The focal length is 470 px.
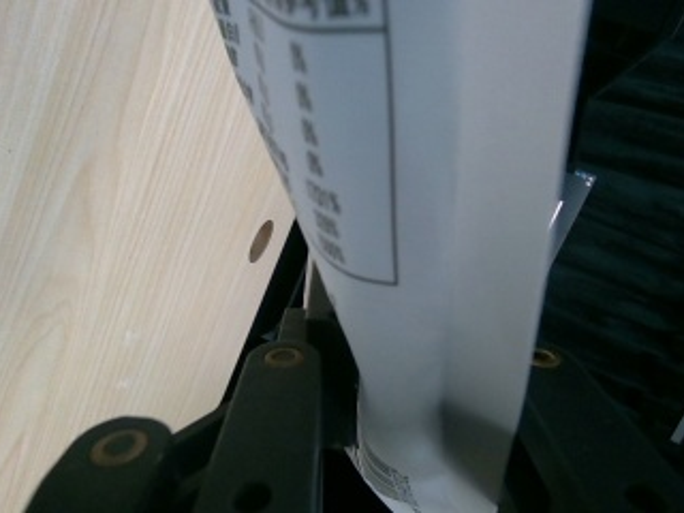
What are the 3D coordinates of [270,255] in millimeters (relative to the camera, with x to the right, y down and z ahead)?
(-82, -1, 535)

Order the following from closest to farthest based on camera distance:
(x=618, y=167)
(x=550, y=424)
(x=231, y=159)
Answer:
(x=550, y=424) < (x=231, y=159) < (x=618, y=167)

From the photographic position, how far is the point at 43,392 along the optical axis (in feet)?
0.846

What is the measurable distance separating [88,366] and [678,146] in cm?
261.3

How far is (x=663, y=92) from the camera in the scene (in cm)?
212.0

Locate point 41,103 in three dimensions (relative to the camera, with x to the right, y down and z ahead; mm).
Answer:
(-118, -60, 182)

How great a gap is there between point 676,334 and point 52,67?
111.36 inches

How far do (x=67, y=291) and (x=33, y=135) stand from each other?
3.51 inches

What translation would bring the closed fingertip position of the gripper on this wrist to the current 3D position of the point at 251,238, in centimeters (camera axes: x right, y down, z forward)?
(-9.9, -2.4, 34.7)

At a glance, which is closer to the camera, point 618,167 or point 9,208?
point 9,208

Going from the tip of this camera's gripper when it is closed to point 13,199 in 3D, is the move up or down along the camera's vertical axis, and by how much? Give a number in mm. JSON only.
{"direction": "up", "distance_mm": 29}

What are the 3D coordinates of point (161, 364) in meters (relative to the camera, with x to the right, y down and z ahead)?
(-0.149, 0.089, 0.385)

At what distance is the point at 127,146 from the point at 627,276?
2611 millimetres

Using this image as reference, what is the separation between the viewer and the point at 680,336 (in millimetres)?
2310

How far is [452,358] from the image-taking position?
6.4cm

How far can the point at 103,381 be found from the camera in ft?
1.021

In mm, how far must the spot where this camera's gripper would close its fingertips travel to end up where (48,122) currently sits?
161

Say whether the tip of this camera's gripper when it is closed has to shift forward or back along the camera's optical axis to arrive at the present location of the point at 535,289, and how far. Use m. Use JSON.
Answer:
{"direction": "back", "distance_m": 0.059}

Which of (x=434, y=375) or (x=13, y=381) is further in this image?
(x=13, y=381)

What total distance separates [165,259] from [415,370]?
28.8 cm

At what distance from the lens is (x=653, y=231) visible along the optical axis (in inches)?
88.79

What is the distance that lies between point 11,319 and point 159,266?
0.109 metres

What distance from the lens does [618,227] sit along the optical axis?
7.534 ft

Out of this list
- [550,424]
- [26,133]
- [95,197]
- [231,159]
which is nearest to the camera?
[550,424]

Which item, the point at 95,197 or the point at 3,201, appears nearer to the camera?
the point at 3,201

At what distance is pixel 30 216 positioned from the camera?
0.656ft

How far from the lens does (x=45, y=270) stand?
0.724ft
